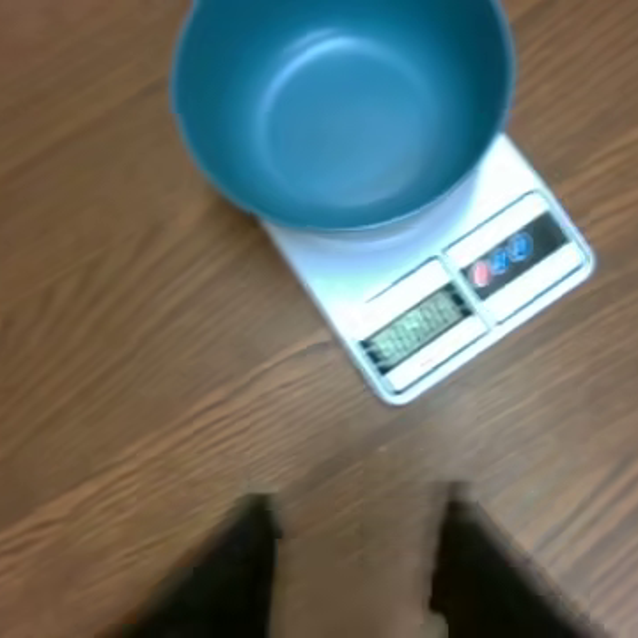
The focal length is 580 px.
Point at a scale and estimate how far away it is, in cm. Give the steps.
Pixel: (427, 284)
Opposite edges: (328, 319), (541, 179)
Apparent size = √((541 - 328)² + (319 - 179)²) = 255 px
Physical size ≈ 15.5 cm
Depth = focal length · physical size / apparent size = 580 · 15.5 / 255 = 35.3 cm
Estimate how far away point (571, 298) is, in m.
0.360
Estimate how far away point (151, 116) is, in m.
0.397
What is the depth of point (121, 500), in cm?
35.3
